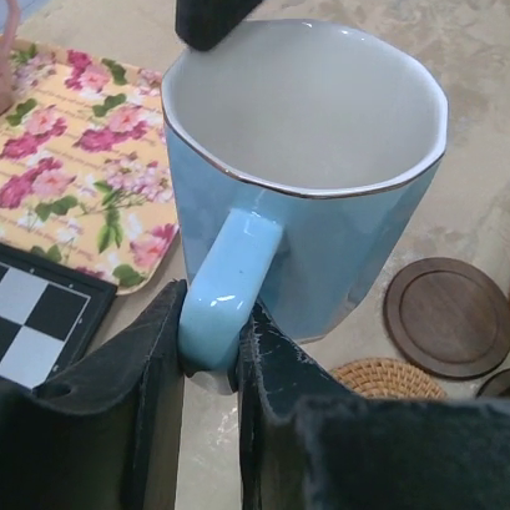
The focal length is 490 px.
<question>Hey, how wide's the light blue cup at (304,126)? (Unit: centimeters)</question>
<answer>approx. 6.8 centimeters</answer>
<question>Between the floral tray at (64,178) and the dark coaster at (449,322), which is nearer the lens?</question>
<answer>the dark coaster</answer>
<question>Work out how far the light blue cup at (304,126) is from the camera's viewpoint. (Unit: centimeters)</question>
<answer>approx. 17.4 centimeters</answer>
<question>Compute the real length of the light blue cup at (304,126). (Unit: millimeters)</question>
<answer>approx. 105 millimeters</answer>
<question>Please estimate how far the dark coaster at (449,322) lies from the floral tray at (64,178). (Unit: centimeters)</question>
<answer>approx. 33.3 centimeters</answer>
